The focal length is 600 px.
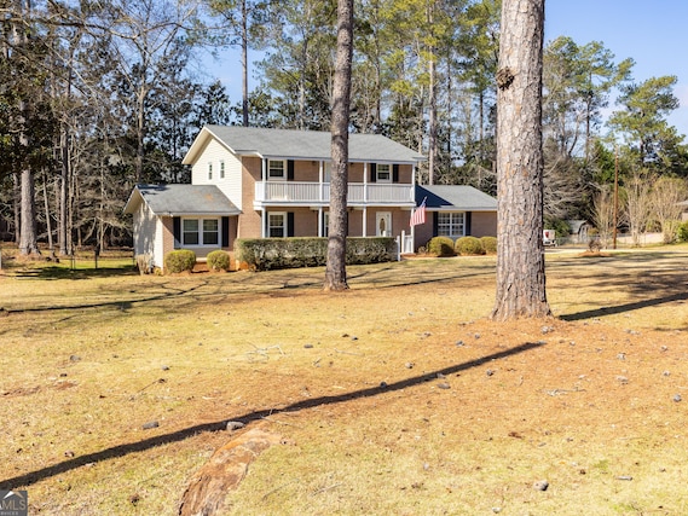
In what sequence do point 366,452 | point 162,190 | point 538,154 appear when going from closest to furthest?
1. point 366,452
2. point 538,154
3. point 162,190

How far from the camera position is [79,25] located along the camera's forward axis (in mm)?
12043

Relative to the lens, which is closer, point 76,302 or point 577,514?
point 577,514

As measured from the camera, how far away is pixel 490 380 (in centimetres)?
620

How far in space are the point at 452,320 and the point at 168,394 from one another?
4.88 meters

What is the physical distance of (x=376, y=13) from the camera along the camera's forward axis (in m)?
42.7

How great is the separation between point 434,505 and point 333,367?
10.7ft

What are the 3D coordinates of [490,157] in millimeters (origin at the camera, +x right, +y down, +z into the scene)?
(12511, -8588, 51581)

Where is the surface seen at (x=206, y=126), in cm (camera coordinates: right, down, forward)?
(-710, -679, 3088)

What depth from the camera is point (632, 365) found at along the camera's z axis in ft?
21.2

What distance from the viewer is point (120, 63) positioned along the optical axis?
38.2ft

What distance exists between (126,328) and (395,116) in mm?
42285

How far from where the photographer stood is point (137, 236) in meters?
30.1

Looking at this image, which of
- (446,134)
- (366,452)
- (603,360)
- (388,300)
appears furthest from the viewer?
(446,134)

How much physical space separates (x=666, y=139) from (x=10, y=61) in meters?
54.7

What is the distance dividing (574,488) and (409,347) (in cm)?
396

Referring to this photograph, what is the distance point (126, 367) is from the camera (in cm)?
724

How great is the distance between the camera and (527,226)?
8059 mm

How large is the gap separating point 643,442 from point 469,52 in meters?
43.0

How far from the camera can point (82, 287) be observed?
18271mm

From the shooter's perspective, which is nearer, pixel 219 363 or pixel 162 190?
pixel 219 363

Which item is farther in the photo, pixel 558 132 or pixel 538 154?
pixel 558 132

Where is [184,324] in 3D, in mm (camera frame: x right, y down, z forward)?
(-2718, 1132, 10205)
